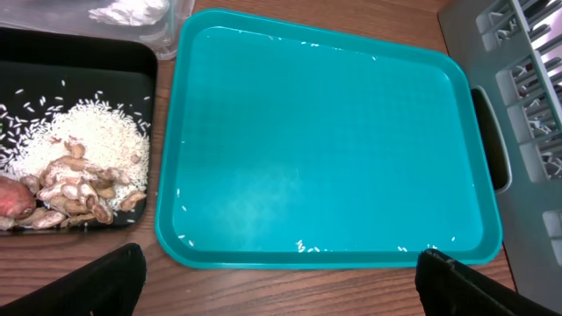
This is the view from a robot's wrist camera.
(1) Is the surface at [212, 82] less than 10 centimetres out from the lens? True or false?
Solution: False
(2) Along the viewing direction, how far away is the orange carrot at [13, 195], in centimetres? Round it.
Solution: 23 centimetres
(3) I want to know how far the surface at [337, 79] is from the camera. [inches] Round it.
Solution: 15 inches
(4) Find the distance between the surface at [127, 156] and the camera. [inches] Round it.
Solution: 11 inches
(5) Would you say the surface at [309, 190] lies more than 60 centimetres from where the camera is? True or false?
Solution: False
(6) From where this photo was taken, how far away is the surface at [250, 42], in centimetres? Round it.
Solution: 37 centimetres
